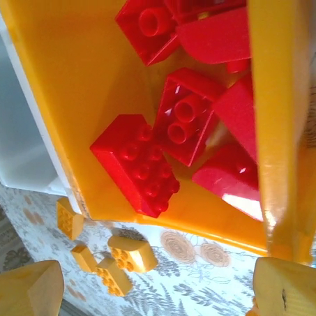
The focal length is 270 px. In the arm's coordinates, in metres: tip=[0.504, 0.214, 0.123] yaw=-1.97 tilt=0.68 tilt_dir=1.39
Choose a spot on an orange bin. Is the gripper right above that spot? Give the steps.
Orange bin: pixel (77, 84)
Going straight down, the gripper lands at: (239, 179)
Gap right in the image: about -0.086 m
Gap up in the image: about 0.040 m
Image right, in the arm's axes = (cos(yaw), sin(yaw)) = (cos(-1.97), sin(-1.97)) = (-0.389, -0.921)
Image up, in the arm's axes = (-sin(yaw), cos(yaw)) = (0.921, -0.389)
Move = gap right * image right + gap up * image up = -0.086 * (-0.389, -0.921) + 0.040 * (0.921, -0.389) = (0.070, 0.064) m
New position = tip + move = (0.504, 0.214) + (0.070, 0.064) = (0.574, 0.278) m
Length of the move = sqrt(0.070^2 + 0.064^2) = 0.095 m
Lined up (within 0.02 m)? 0.095 >= 0.02, so no
